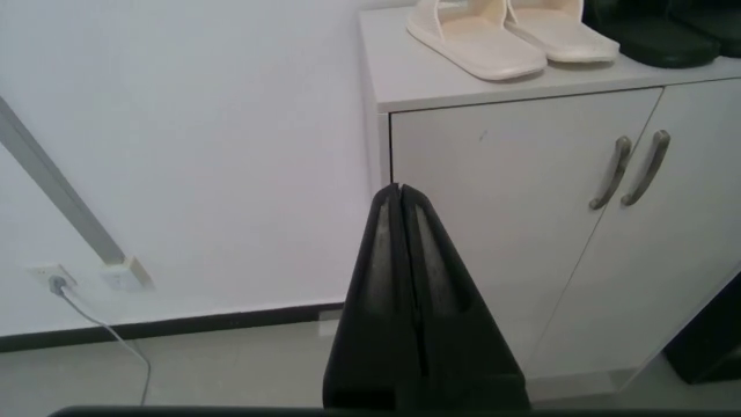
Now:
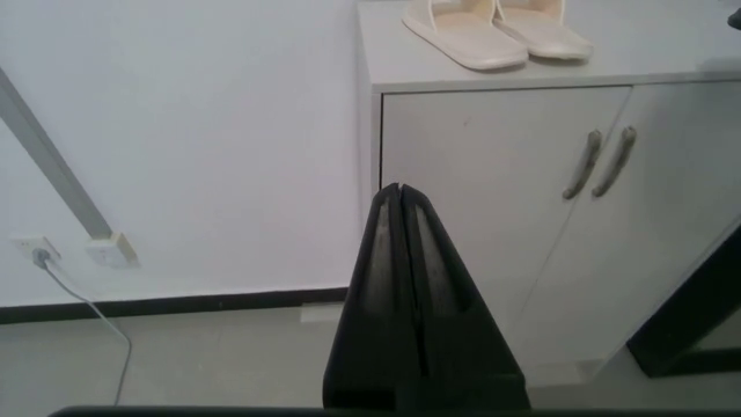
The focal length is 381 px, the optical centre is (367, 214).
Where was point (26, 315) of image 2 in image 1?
[46, 340]
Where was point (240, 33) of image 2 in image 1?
[240, 50]
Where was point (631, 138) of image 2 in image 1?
[664, 143]
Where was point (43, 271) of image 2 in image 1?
[60, 298]
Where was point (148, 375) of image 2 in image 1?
[168, 398]
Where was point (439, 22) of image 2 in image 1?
[446, 29]
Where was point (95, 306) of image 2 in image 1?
[112, 329]
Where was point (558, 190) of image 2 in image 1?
[584, 200]
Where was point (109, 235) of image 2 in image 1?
[122, 260]
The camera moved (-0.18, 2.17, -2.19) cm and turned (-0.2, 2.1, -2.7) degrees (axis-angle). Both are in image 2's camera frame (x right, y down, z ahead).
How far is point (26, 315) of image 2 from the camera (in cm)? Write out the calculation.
Same point in image 1: (46, 340)
Lens distortion: small
With the camera's turn undone = (46, 340) rotated by (0.2, -2.1, 2.7) degrees = (16, 327)
Disparity in y = 327 - 315 = 12 px
Pixels from centre = 327 - 214 = 113 px
Depth = (focal length · move down - pixels from centre · move ahead) / disparity = (381 · 2.17 - 113 · (-2.19)) / 12 = (826.77 - (-247.47)) / 12 = 1074.24 / 12 = 89.5 cm
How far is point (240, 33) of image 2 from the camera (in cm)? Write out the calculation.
Same point in image 1: (240, 50)
Lens distortion: small
With the camera's turn undone = (240, 50) rotated by (0.2, -2.1, 2.7) degrees = (232, 40)
Disparity in x = 232 - 240 = -8 px, too small to triangulate
Depth ≈ 52.3 cm
